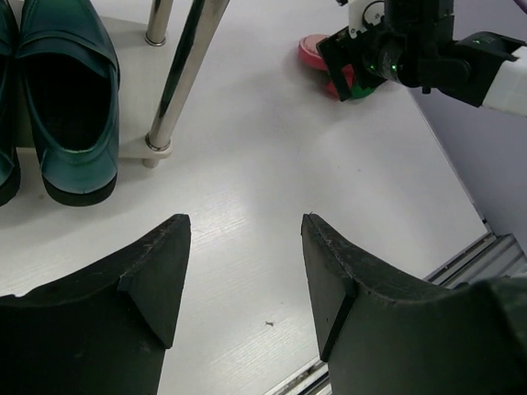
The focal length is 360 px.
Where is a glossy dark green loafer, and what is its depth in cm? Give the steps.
Location: (68, 63)
Endpoints: (24, 90), (119, 70)
Size in the image = √((119 - 24)² + (90 - 70)²) = 97 px
Physical size ≈ 9.5 cm
Depth = focal length · physical size / size in the image = 360 · 9.5 / 97 = 35.3 cm
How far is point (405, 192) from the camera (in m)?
0.682
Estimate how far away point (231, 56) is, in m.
0.626
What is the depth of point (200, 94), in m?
0.573
